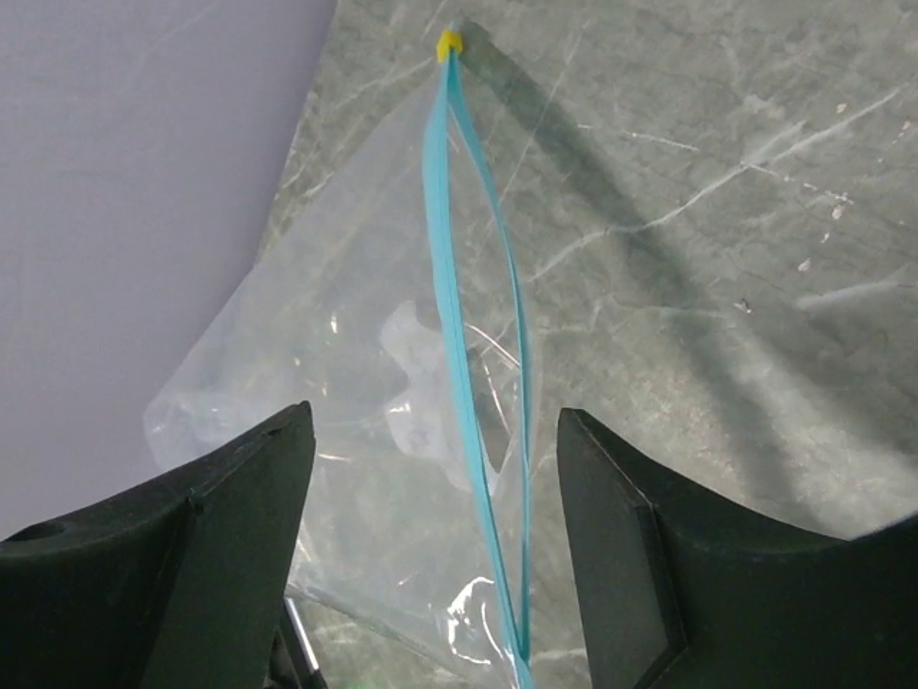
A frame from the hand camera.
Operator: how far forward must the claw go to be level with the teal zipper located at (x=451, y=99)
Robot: 182mm or so.
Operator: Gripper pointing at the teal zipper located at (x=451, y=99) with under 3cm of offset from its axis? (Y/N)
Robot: Y
